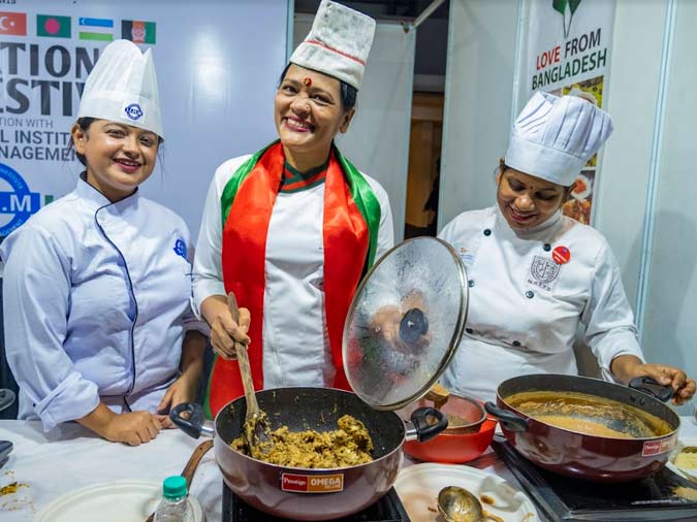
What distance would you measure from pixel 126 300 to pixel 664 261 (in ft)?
5.81

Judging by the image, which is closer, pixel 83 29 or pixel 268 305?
pixel 268 305

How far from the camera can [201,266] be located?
174cm

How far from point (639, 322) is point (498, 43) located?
77.4 inches

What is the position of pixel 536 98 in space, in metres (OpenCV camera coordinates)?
(0.62, -0.54, 1.86)

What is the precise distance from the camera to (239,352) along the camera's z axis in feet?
3.88

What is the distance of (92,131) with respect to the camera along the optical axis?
171 centimetres

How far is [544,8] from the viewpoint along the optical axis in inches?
109

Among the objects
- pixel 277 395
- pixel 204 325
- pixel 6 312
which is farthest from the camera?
pixel 204 325

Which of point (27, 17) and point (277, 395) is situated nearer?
point (277, 395)

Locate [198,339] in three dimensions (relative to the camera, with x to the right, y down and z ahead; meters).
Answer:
(-0.48, 0.25, 1.83)

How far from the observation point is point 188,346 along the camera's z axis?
1811mm

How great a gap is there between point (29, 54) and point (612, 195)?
114 inches

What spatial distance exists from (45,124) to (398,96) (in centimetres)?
229

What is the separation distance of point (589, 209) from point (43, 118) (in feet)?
8.90

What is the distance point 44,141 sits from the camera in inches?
119

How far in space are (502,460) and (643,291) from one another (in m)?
1.15

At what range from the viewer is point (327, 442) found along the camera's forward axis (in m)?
1.07

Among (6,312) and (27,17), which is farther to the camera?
(27,17)

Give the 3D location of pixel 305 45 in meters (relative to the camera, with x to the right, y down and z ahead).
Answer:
(-0.12, -0.60, 1.58)

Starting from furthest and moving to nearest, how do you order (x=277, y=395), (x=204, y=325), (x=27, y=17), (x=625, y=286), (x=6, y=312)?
(x=27, y=17) > (x=625, y=286) > (x=204, y=325) > (x=6, y=312) > (x=277, y=395)

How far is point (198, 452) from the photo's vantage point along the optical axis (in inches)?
44.5

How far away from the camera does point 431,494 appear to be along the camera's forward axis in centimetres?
107
